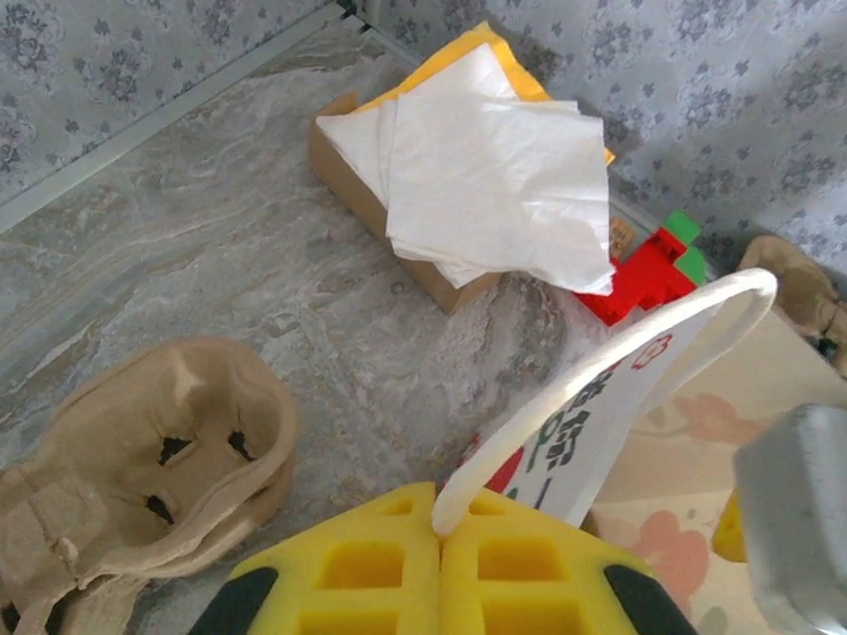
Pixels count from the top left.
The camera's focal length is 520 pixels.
In the wrist camera image, does the white bag handle near (469, 479) need to be moved right or left to be at the brown cup carrier near (163, 462)?
left

gripper goes 30 centimeters forward, fingertips short of the brown cup carrier near (163, 462)?
no

Which vertical direction in the frame moves the gripper away from the white bag handle near (469, 479)?
down

Imagine the robot picked up the brown cup carrier near (163, 462) and placed it at the white bag handle near (469, 479). Would it have moved the object closer to the camera or farther from the camera?
closer

